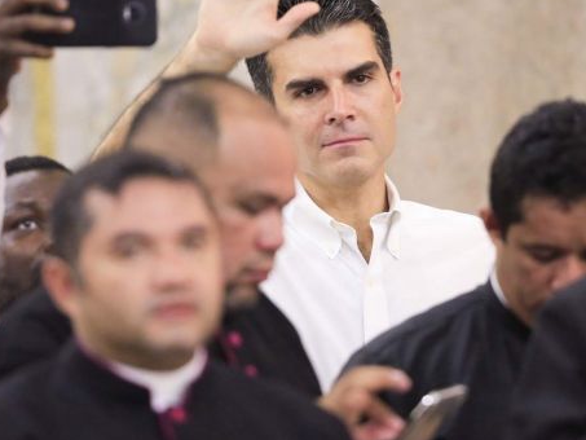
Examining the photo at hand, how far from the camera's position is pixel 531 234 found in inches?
256

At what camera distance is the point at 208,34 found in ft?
22.9

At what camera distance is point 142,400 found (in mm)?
5413

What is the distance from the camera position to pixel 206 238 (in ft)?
17.8

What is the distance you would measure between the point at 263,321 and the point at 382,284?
5.25 feet

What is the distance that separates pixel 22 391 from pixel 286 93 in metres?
2.99

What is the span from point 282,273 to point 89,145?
3897 millimetres

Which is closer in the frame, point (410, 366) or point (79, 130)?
point (410, 366)

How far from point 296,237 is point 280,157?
6.48 feet

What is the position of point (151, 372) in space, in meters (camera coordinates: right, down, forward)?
(-0.19, 0.21, 5.44)

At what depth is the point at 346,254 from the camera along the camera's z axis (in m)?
8.21

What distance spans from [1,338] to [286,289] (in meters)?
2.04

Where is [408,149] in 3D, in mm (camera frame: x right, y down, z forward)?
(333, -204, 11486)

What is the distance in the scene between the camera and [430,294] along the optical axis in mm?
8118

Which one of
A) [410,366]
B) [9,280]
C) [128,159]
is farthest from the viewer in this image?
[9,280]

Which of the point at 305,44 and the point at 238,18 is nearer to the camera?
the point at 238,18

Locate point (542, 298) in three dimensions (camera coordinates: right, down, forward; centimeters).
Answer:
(41, 13, 650)

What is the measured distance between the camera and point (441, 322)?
675cm

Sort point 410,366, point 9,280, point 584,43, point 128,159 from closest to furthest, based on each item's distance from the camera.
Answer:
point 128,159 → point 410,366 → point 9,280 → point 584,43

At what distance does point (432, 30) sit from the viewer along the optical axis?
11.5 meters

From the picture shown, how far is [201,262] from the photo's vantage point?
5.38m

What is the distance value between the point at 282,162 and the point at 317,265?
195 centimetres

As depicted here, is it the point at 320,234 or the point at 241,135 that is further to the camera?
the point at 320,234
